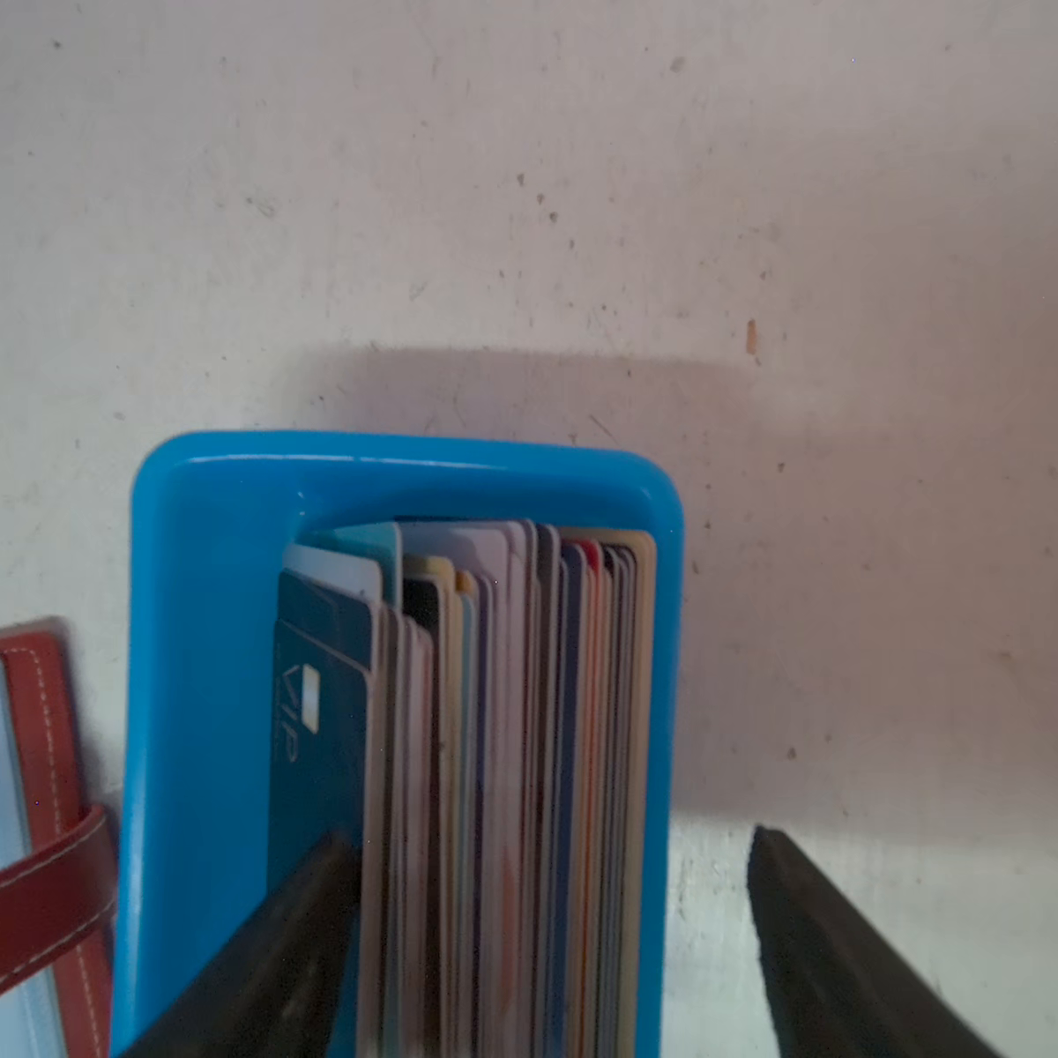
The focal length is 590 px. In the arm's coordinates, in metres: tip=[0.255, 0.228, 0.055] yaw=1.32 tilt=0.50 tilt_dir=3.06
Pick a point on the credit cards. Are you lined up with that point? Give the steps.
Credit cards: at (510, 686)
Where the gripper would land: (539, 858)
Offset right in the image ≈ -0.005 m
Offset up in the image ≈ 0.027 m
Image right, in the arm's axes = (cos(yaw), sin(yaw)) = (cos(1.32), sin(1.32)) = (0.248, 0.969)
Image up, in the arm's axes = (-sin(yaw), cos(yaw)) = (-0.969, 0.248)
Move = offset right × image right + offset up × image up = -0.005 × (0.248, 0.969) + 0.027 × (-0.969, 0.248) = (-0.027, 0.002) m
Target = tip + move = (0.255, 0.228) + (-0.027, 0.002) = (0.228, 0.230) m
Length of the move = √((-0.027)² + 0.002²) = 0.027 m
Lined up (within 0.02 m)? 0.027 ≥ 0.02, so no
